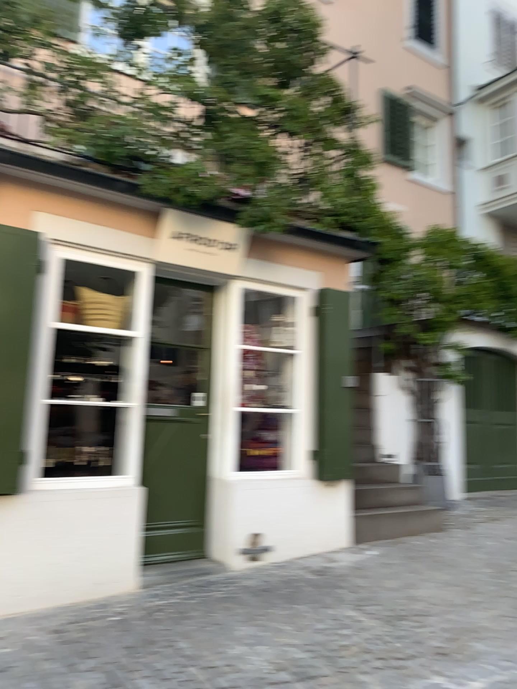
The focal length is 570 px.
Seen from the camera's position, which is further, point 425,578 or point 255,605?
point 425,578

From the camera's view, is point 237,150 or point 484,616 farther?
point 237,150

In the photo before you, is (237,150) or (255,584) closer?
(255,584)

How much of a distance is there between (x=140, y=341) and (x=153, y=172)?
1229 millimetres

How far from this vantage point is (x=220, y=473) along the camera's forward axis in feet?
14.9

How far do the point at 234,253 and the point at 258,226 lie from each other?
0.31m

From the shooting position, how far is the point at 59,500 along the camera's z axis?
148 inches

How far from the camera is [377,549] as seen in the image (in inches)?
194

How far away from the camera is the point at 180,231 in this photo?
4.40 meters

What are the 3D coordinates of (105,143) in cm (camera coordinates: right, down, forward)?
(-102, -130, 385)

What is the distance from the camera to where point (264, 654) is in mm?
3059

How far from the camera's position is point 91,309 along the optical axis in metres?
4.14

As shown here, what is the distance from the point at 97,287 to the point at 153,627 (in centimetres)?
230

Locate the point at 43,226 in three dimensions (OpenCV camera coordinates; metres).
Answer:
(-1.46, -0.75, 3.90)

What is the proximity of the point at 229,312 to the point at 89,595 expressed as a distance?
2.31m

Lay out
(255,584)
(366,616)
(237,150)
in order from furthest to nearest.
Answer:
(237,150) > (255,584) > (366,616)

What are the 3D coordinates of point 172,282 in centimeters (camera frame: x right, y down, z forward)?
(-71, -46, 482)

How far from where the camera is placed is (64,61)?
4008mm

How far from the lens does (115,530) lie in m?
3.96

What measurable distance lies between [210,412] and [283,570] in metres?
1.35

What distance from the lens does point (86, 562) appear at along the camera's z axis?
380 centimetres

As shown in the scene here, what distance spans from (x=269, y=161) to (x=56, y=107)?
1.57m

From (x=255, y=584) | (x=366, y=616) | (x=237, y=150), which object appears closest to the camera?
(x=366, y=616)
